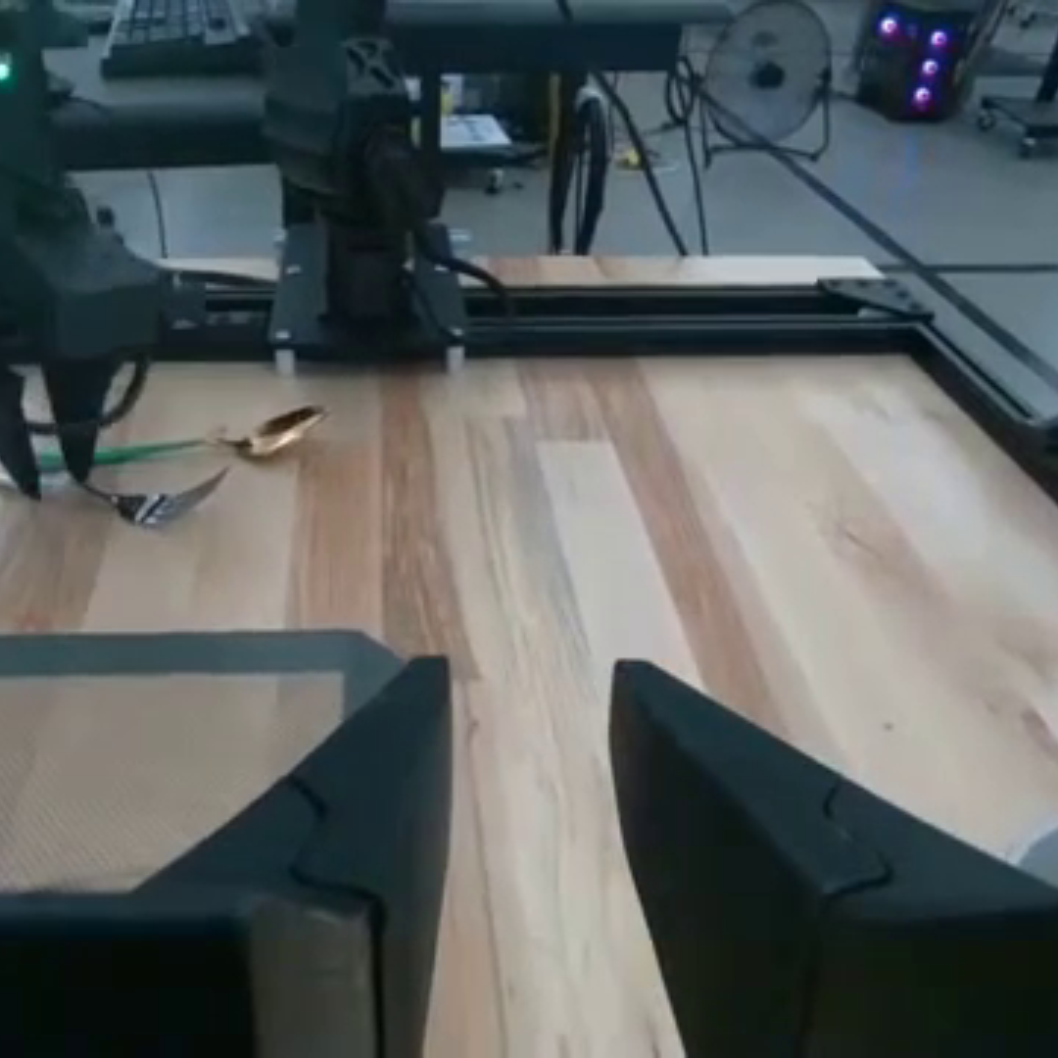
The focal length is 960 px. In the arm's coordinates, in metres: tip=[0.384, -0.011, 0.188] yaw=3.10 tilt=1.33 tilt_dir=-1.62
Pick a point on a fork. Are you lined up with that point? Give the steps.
Fork: pixel (166, 504)
Where the gripper would land, going straight down: below the image
Error right in the image ≈ -0.148 m
Error up in the image ≈ 0.327 m
Image right, in the arm's axes = (cos(yaw), sin(yaw)) = (cos(3.10), sin(3.10)) = (-0.999, 0.042)
Image up, in the arm's axes = (-sin(yaw), cos(yaw)) = (-0.042, -0.999)
Move = error right * image right + error up * image up = -0.148 * (-0.999, 0.042) + 0.327 * (-0.042, -0.999) = (0.134, -0.333) m
Goal = tip + move = (0.384, -0.011) + (0.134, -0.333) = (0.518, -0.344) m
Distance to move = sqrt(0.134^2 + (-0.333)^2) = 0.359 m
Lined up (within 0.02 m)? 0.359 >= 0.02, so no
